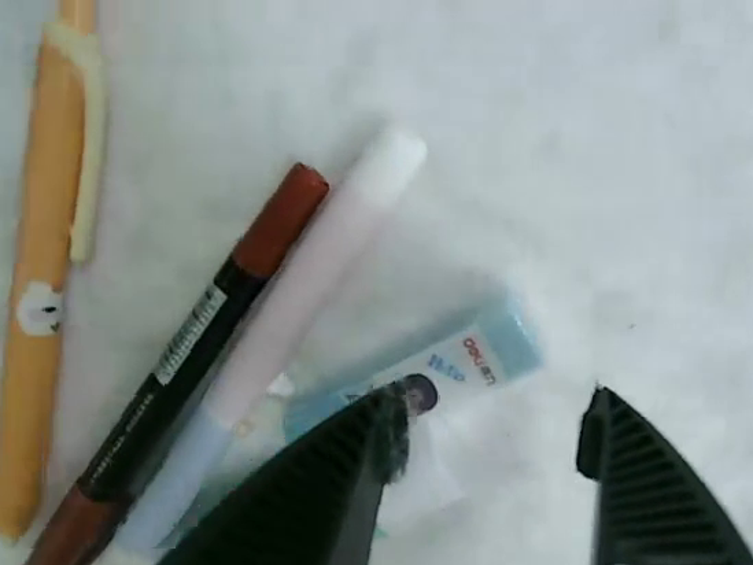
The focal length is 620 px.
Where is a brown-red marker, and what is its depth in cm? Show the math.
Position in the image: (194, 370)
Endpoints: (154, 368), (201, 399)
Span in pixels = √((201 − 154)² + (399 − 368)²) = 56 px
Real span ≈ 1.6 cm
Distance from the camera = focal length × real span / span in pixels = 620 × 1.6 / 56 = 17.7 cm
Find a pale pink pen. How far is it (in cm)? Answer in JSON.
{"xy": [302, 290], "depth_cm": 15.6}
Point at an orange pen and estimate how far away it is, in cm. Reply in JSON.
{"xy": [48, 261], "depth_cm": 15.8}
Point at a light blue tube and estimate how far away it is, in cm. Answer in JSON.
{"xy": [440, 370], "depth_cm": 15.9}
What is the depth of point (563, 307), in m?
0.156
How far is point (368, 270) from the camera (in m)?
0.157
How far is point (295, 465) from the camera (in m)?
0.107
